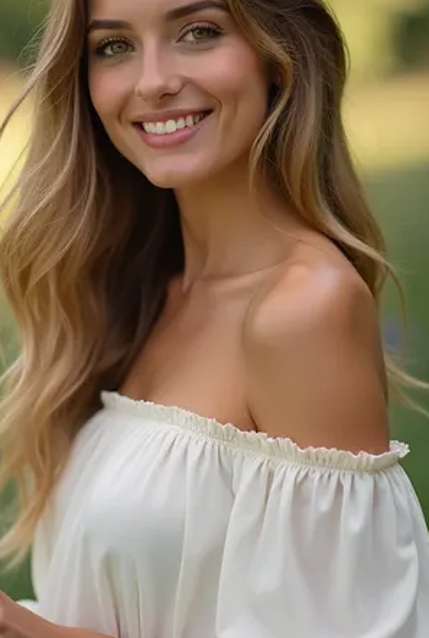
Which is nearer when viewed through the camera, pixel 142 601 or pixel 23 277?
pixel 142 601

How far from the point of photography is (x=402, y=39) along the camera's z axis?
5003mm

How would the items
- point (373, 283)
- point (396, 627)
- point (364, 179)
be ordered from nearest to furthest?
point (396, 627), point (373, 283), point (364, 179)

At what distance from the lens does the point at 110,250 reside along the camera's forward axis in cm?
223

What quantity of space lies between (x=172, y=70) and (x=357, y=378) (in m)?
0.47

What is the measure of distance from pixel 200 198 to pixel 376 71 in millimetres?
3058

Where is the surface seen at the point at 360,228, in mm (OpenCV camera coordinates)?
(204, -126, 2027)

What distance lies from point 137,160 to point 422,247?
112 inches

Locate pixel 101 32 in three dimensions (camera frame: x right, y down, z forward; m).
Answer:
(-0.15, -0.38, 1.92)

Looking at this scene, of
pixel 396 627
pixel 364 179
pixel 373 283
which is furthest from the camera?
pixel 364 179

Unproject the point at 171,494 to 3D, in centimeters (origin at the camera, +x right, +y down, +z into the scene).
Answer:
(-5, 21, 177)

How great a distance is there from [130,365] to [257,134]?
0.45 m

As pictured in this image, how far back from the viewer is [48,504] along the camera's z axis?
2.12m

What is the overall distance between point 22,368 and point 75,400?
115 millimetres

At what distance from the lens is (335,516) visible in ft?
5.51

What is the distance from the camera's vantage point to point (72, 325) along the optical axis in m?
2.20

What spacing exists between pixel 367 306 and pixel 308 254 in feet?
0.41

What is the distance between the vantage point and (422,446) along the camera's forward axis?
4053mm

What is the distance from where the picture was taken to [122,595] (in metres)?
1.83

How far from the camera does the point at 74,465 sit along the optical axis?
81.1 inches

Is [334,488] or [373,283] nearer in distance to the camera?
[334,488]

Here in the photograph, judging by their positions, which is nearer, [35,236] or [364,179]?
[35,236]

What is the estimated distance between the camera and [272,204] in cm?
196
